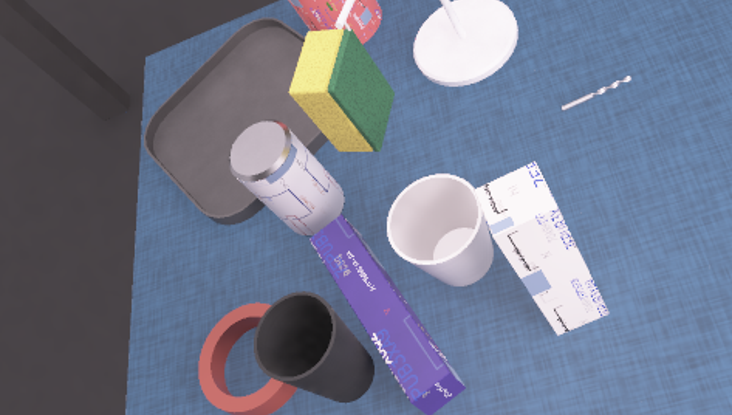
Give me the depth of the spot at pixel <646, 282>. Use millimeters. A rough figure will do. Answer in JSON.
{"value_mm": 670}
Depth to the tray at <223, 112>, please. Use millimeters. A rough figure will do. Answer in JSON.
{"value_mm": 965}
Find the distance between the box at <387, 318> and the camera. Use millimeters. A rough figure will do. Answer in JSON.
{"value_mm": 702}
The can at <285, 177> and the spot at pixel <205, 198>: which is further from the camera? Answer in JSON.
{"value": "spot at pixel <205, 198>"}
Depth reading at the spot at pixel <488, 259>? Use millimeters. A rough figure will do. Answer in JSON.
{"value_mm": 720}
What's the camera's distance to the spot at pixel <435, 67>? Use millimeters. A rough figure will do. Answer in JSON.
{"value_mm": 849}
